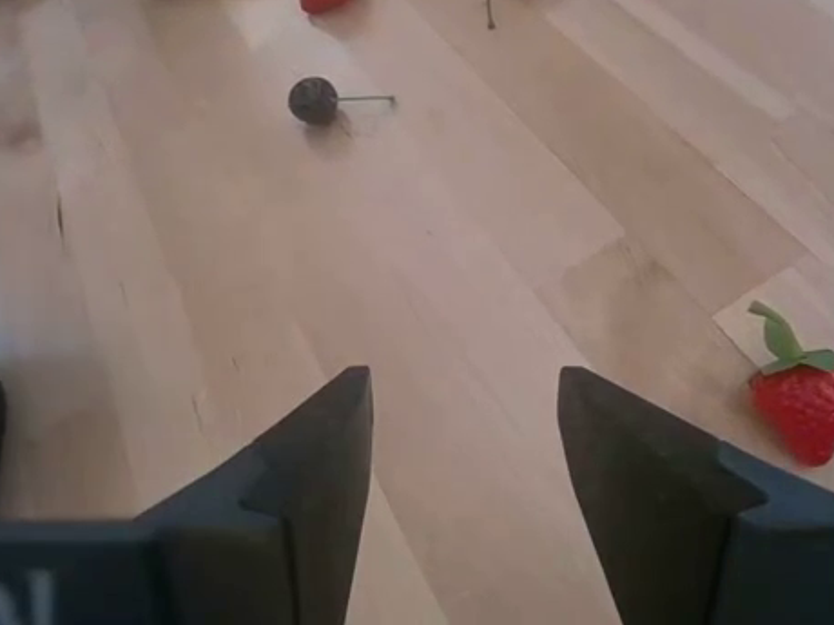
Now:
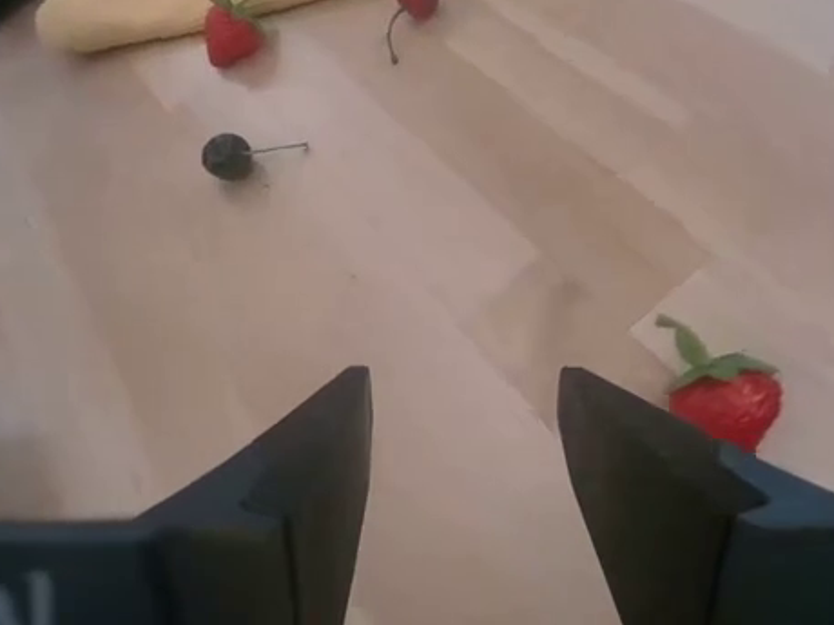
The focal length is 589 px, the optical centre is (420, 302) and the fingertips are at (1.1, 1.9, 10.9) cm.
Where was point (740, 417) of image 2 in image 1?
[832, 411]
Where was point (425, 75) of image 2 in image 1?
[521, 43]
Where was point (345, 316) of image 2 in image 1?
[420, 270]
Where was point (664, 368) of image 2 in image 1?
[745, 357]
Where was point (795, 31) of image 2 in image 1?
out of view
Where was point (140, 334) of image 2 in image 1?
[209, 267]
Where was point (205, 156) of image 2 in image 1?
[292, 98]
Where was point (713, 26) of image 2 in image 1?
[828, 25]
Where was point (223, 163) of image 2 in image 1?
[309, 107]
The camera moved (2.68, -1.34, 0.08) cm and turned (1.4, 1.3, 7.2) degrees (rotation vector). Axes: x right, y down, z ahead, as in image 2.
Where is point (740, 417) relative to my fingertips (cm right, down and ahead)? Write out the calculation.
Same point in image 1: (832, 411)
Lens distortion: small
With the camera's turn undone = (832, 411) rotated by (-1.4, -1.3, -7.2) degrees = (825, 373)
Parallax in x = 825 − 740 = 85 px
Pixels from centre = 825 − 420 = 405 px
Depth = (focal length × move right − pixels from centre × move ahead) / parallax = (589 × 2.68 − 405 × 0.08) / 85 = (1578.52 − 32.4) / 85 = 1546.12 / 85 = 18.2 cm
Right of the camera = (x − centre x) × depth / focal length = (740 − 420) × 18.2 / 589 = 9.9 cm
Down from the camera = (y − centre y) × depth / focal length = (417 − 302) × 18.2 / 589 = 3.6 cm
Offset = (right, down, depth) − fingertips = (9.9, 3.6, 18.2) − (1.1, 1.9, 10.9) = (8.8, 1.7, 7.3) cm
Between the fingers? no
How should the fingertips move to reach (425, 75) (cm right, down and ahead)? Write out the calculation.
Same point in image 1: (521, 43)
Lens distortion: small
With the camera's turn undone = (521, 43) rotated by (-1.4, -1.3, -7.2) degrees = (474, 51)
Parallax in x = 474 − 425 = 49 px
Pixels from centre = 474 − 420 = 54 px
Depth = (focal length × move right − pixels from centre × move ahead) / parallax = (589 × 2.68 − 54 × 0.08) / 49 = (1578.52 − 4.32) / 49 = 1574.2 / 49 = 32.1 cm
Right of the camera = (x − centre x) × depth / focal length = (425 − 420) × 32.1 / 589 = 0.3 cm
Down from the camera = (y − centre y) × depth / focal length = (75 − 302) × 32.1 / 589 = -12.4 cm
Offset = (right, down, depth) − fingertips = (0.3, -12.4, 32.1) − (1.1, 1.9, 10.9) = (-0.8, -14.3, 21.2) cm
Between the fingers? no
